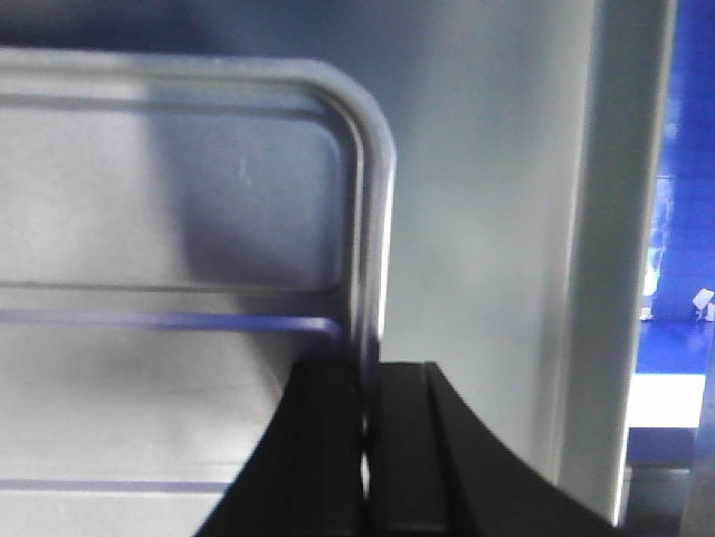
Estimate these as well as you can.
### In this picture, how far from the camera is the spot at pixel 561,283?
Looking through the camera, the spot at pixel 561,283 is about 16.2 cm away.

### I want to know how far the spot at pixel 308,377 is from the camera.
The distance from the camera to the spot at pixel 308,377 is 9.2 cm.

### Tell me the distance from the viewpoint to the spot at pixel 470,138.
The depth of the spot at pixel 470,138 is 14.9 cm.

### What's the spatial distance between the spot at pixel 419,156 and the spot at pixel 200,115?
The distance from the spot at pixel 419,156 to the spot at pixel 200,115 is 6.6 cm.

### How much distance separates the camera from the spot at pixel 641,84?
The spot at pixel 641,84 sits 14.4 cm from the camera.

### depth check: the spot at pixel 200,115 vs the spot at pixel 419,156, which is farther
Depth comparison of the spot at pixel 200,115 and the spot at pixel 419,156: the farther is the spot at pixel 419,156.

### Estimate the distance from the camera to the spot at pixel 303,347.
The z-distance from the camera to the spot at pixel 303,347 is 11.4 cm.

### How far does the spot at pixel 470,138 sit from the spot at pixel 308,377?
Going straight from the spot at pixel 308,377 to the spot at pixel 470,138 covers 8.7 cm.

